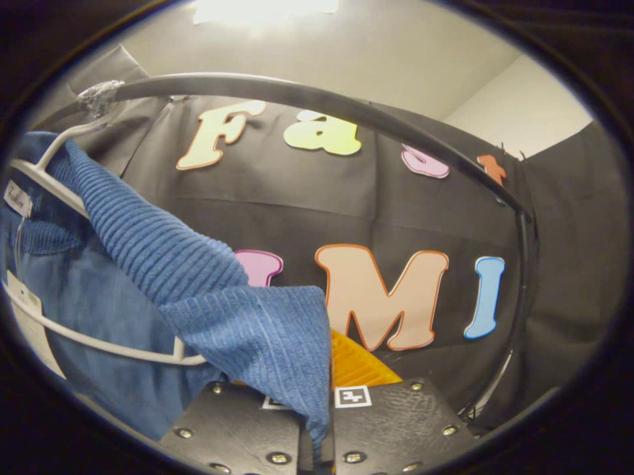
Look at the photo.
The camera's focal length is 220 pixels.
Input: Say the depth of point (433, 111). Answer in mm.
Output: That's 1552 mm.
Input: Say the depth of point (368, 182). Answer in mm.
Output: That's 543 mm.
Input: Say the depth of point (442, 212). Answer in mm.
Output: That's 540 mm.
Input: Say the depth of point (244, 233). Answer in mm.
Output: That's 475 mm.
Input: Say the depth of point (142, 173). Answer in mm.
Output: That's 504 mm.
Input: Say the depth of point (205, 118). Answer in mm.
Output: That's 577 mm.
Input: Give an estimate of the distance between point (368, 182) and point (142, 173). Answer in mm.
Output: Approximately 732 mm.
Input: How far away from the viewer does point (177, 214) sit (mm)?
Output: Approximately 485 mm.
